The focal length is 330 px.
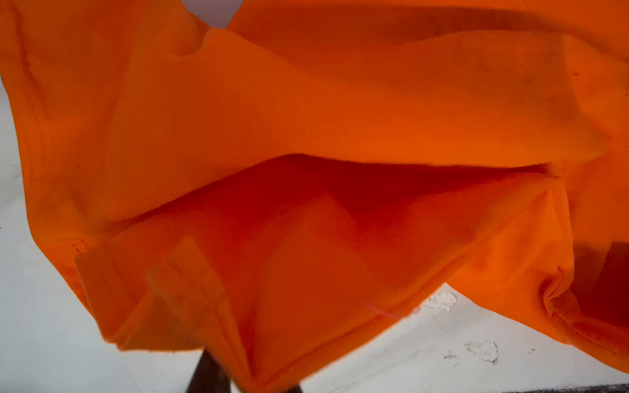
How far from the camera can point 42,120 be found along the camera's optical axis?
15.5 centimetres

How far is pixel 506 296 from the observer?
26.4 centimetres

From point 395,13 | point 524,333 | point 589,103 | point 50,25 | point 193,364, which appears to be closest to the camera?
point 50,25

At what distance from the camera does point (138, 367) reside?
0.764ft

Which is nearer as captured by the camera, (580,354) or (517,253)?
(517,253)

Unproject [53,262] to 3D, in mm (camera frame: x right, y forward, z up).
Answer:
(-163, 184, -40)

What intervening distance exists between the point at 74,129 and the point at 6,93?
57 millimetres

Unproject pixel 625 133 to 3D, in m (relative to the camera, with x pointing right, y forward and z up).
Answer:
(0.189, 0.247, 0.039)

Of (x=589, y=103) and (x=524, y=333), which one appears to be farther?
(x=524, y=333)

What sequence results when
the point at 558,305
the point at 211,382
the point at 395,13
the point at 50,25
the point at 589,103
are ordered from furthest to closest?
the point at 558,305 > the point at 589,103 > the point at 395,13 > the point at 50,25 > the point at 211,382

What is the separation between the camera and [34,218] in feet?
0.549

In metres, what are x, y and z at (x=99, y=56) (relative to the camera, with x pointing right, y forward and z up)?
(-0.115, 0.154, 0.070)

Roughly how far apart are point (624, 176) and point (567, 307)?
89mm

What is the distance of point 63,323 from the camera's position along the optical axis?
0.210 m

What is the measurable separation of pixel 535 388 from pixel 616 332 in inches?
3.59

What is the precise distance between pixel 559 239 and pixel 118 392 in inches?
12.16

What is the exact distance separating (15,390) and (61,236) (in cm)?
13.7

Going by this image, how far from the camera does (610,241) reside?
0.280 meters

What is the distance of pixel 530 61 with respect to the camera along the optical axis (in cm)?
18.1

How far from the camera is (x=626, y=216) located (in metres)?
0.276

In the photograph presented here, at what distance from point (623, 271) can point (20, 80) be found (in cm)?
40.7

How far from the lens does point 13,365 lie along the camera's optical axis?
0.209 m

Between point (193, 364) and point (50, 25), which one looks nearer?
point (50, 25)
